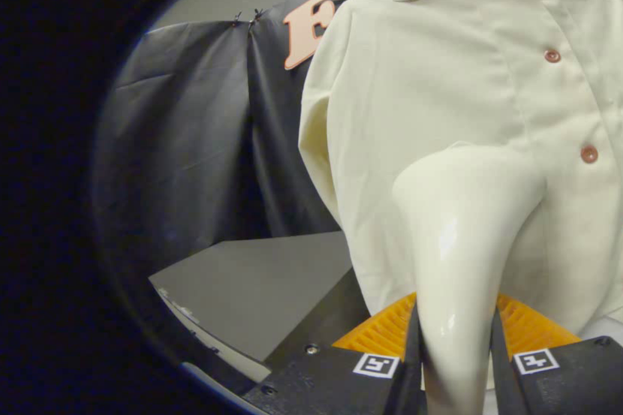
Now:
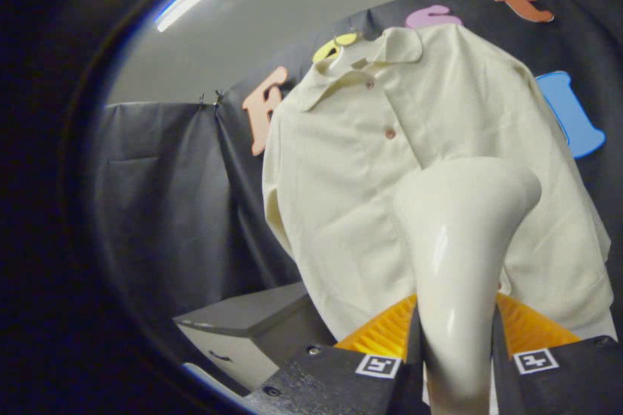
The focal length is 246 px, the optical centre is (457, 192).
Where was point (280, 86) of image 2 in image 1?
[335, 0]
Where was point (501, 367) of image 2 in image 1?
on the gripper
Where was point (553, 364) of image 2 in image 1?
on the gripper
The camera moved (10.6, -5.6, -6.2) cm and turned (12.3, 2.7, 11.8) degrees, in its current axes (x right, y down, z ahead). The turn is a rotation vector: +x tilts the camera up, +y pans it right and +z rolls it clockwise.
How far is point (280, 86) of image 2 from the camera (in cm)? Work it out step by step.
In image 1: (335, 0)
Lens distortion: too large to triangulate
Depth by eye ≈ 61.3 cm
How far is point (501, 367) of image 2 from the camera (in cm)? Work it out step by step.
In image 1: it moves with the camera, so can't triangulate
Depth by eye ≈ 6.4 cm
